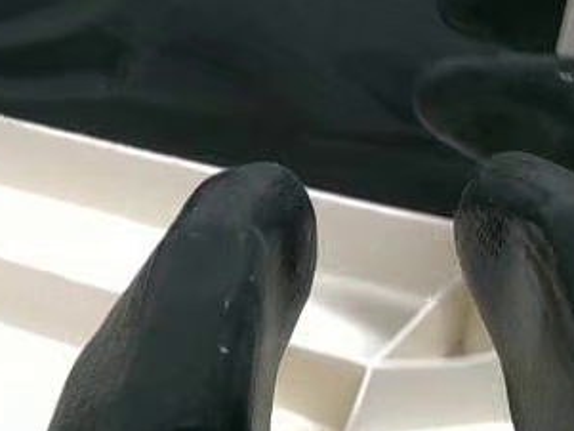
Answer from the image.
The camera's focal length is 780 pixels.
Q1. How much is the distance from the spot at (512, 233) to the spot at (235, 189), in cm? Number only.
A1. 3.0

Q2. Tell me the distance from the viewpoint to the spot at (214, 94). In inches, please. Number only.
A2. 13.1

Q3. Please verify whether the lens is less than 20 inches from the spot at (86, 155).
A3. yep

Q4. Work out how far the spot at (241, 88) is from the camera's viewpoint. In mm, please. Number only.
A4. 333

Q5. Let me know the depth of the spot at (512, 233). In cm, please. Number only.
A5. 7.9

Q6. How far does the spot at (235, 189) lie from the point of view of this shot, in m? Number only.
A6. 0.088

